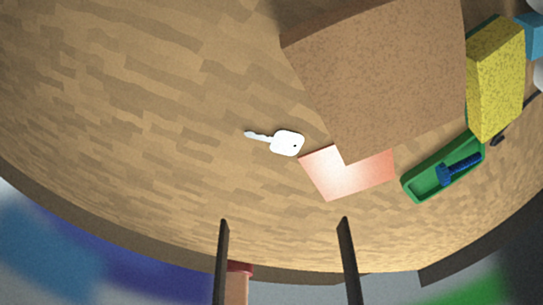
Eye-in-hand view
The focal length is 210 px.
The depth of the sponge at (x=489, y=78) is 9.4 centimeters.
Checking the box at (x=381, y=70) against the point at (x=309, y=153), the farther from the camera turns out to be the point at (x=309, y=153).
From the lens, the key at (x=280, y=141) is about 18.4 centimeters away.
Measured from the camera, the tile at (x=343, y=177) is 22.1 centimeters away.
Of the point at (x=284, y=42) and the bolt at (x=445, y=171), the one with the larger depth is the bolt at (x=445, y=171).
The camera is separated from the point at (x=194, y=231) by 33.4 centimeters.
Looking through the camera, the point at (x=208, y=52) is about 13.0 centimeters away.
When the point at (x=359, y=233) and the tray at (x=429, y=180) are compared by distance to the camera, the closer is the tray at (x=429, y=180).
